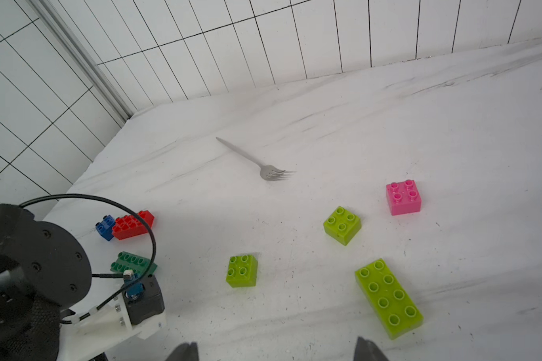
Q: If you listed the objects in the order a Hebrew reader scans a line, which comes first, the blue brick @ (104, 227) or the pink brick @ (403, 198)?
A: the pink brick
Q: Imagine walking toward the camera from a point far beyond both objects along its line of sight. Which would you reach first, the long lime brick @ (390, 299) or the blue brick @ (104, 227)?
A: the blue brick
Q: If this photo were printed on thin paper and viewed through the back against a light, would the long lime brick @ (390, 299) appear to the right or left of the dark green brick @ (132, 263)?
A: left
Q: Of the two ends of the x-interval covering the dark green brick @ (132, 263) and the pink brick @ (403, 198), which, left or right, is set by the pink brick @ (403, 198)?
A: right
Q: Towing the blue brick @ (104, 227) and the long lime brick @ (390, 299) away from the lens together, is the blue brick @ (104, 227) the trailing one?
A: no
Q: If the long lime brick @ (390, 299) were pushed to the left in the image, would it end up nearer the photo's centre?
A: yes
